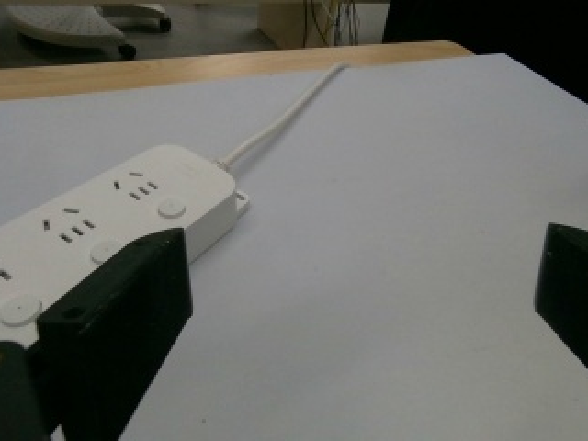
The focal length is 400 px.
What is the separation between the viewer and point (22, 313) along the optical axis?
6.80 inches

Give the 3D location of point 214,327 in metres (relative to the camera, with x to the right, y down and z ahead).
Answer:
(-0.042, 0.057, 0.213)

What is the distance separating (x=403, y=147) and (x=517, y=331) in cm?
19.0

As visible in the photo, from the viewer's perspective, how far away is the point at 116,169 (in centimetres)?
24.4

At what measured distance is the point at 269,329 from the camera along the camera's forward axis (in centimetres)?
21.7

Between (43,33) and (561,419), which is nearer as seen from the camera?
(561,419)

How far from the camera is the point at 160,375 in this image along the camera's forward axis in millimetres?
193

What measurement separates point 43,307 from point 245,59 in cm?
38.3

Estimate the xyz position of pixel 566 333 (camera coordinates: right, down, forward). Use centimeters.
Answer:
(6.0, 2.5, 8.3)

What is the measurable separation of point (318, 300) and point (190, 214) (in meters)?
0.089

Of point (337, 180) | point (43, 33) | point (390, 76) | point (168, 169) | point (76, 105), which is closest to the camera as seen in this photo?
point (168, 169)

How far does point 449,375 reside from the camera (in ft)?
0.690

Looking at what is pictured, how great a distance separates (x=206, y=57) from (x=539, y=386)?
44.9cm

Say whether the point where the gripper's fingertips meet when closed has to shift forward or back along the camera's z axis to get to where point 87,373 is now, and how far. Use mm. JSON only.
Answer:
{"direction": "back", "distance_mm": 48}

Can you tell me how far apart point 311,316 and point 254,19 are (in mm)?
2158

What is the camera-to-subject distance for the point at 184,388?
0.190 m

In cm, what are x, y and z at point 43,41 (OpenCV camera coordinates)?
(-88.5, -63.5, 145.6)

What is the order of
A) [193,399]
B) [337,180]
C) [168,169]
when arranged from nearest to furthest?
[193,399]
[168,169]
[337,180]

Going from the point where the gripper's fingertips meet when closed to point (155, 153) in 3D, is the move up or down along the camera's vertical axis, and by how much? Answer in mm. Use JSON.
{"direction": "up", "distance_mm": 49}

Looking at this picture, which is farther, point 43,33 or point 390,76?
point 43,33

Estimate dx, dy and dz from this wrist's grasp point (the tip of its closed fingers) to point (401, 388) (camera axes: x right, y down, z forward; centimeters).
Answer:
(3.8, 8.1, 9.1)

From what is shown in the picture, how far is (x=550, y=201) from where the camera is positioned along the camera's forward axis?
338mm

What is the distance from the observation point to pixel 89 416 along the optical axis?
2.57 inches

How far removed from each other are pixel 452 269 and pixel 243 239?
0.467 ft

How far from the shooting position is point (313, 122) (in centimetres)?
37.1

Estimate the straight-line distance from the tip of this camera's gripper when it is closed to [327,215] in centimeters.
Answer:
17.4
